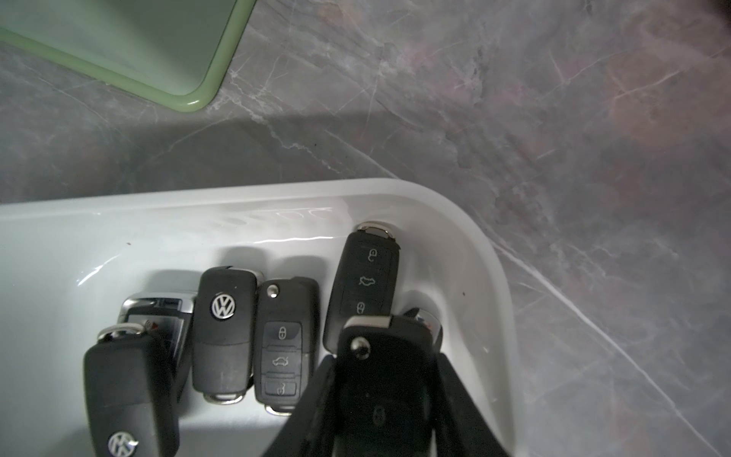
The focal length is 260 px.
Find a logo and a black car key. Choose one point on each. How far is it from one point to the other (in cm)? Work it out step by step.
Logo: at (123, 443), depth ≈ 12.5 cm
Black car key: at (364, 286), depth ≈ 13.5 cm
Difference in the image plane ≈ 13.6 cm
Depth difference = 13.5 − 12.5 = 1.0 cm
Total distance = √(difference in the image plane² + depth difference²) = √(13.6² + 1.0²) = 13.6 cm
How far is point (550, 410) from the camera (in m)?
0.155
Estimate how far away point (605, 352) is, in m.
0.158
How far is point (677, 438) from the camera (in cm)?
15.4
